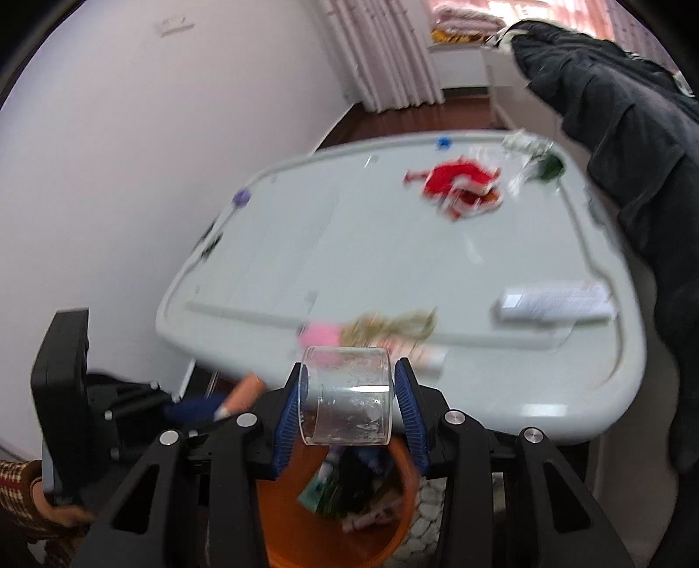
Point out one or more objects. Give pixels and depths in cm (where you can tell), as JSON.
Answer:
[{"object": "white paper packet", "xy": [555, 302], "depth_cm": 16.4}, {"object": "green bottle", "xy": [548, 168], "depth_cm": 24.8}, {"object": "clear plastic cup", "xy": [347, 393]}, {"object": "orange bin", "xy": [393, 529]}, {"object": "tube", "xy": [245, 391], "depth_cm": 20.2}, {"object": "dark blanket", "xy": [634, 144]}]

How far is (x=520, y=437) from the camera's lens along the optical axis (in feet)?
0.21

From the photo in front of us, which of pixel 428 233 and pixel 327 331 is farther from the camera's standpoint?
pixel 428 233

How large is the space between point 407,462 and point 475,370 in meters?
0.12

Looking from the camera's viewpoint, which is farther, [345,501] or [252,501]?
[345,501]

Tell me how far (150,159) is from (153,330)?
18.43 inches

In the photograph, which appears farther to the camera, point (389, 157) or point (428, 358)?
point (389, 157)

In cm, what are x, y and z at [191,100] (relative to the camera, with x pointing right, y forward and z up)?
(-51.0, 54.9, 64.3)

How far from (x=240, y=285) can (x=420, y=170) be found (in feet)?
1.00

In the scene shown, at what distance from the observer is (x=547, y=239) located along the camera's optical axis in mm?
218

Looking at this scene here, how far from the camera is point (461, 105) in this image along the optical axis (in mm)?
1329

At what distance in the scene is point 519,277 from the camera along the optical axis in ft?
0.69

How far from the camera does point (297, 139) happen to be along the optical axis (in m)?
1.11

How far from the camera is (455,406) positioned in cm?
16.7

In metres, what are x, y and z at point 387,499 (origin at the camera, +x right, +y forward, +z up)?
(0.056, 0.345, -0.314)

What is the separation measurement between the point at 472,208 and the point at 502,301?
14.1cm

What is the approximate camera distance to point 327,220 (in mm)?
354

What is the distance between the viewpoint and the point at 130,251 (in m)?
0.49
